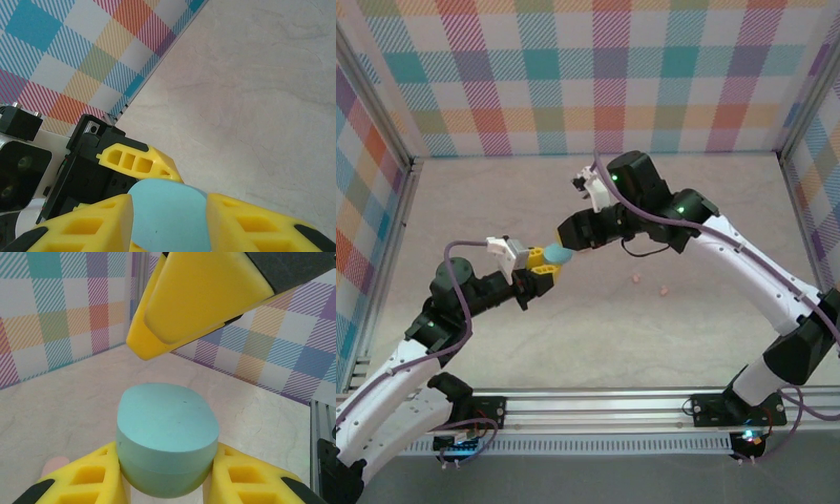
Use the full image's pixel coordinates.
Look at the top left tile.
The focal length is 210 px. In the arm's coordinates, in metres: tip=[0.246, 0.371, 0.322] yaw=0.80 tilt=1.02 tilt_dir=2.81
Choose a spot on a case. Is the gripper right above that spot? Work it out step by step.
Case: pixel (166, 212)
Where the gripper would land: (191, 206)
Offset right in the image: about -0.015 m
Offset up in the image: about -0.003 m
Image right, in the arm's axes = (cos(yaw), sin(yaw)) = (cos(0.80), sin(0.80)) = (0.697, 0.717)
Image up, in the arm's axes = (-sin(yaw), cos(yaw)) = (-0.717, 0.697)
Move = offset right * image right + offset up * image up = -0.015 * (0.697, 0.717) + (-0.003) * (-0.717, 0.697) = (-0.008, -0.013) m
Target = tip + move = (0.246, 0.371) + (-0.008, -0.013) = (0.238, 0.358) m
Length of the move = sqrt((-0.008)^2 + (-0.013)^2) = 0.015 m
Lined up (within 0.02 m)? 0.015 < 0.02, so yes
